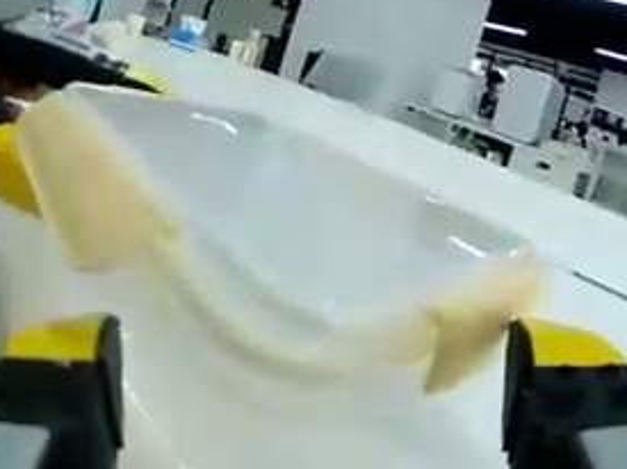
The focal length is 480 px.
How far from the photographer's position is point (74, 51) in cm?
24.3

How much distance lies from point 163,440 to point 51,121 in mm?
107

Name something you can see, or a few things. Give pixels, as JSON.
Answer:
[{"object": "box", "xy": [281, 215]}]

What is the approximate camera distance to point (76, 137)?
0.124m

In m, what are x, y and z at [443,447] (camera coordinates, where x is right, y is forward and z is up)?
(0.051, 0.175, -0.088)

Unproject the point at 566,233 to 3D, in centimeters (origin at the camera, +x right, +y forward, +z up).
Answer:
(34.9, 60.5, -1.5)

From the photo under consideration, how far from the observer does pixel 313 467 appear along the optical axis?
0.152 meters

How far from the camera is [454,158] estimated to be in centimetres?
99.7

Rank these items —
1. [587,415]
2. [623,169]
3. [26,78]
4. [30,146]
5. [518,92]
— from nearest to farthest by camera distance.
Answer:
1. [587,415]
2. [30,146]
3. [26,78]
4. [623,169]
5. [518,92]

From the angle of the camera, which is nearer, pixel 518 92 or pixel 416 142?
pixel 416 142

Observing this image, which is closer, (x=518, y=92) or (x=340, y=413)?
(x=340, y=413)

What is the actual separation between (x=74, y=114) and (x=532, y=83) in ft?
8.744

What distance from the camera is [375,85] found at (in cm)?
305.1

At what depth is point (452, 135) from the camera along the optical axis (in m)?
2.920

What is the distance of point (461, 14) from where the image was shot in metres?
3.196

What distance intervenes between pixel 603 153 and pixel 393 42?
5.066ft

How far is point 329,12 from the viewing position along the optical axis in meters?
3.247

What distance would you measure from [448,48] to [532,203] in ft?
9.527
